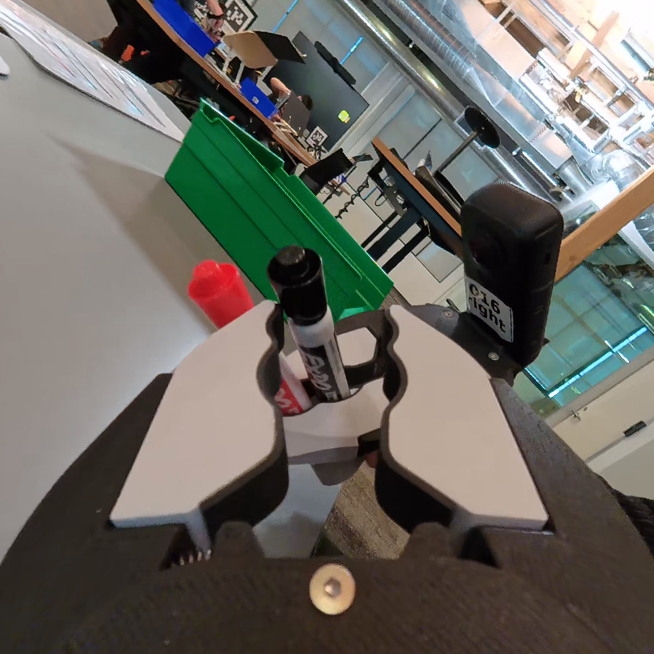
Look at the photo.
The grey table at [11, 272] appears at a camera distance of 20.8 cm.
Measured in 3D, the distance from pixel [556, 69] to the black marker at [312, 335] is 507.2 cm.
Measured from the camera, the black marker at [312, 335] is 14.0 cm away.
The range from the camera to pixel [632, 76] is 328.1 cm.
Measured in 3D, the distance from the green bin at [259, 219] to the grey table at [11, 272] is 25.5 cm.
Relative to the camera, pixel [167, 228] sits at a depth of 38.4 cm.
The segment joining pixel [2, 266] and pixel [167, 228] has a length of 19.0 cm.
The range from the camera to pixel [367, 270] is 59.2 cm.
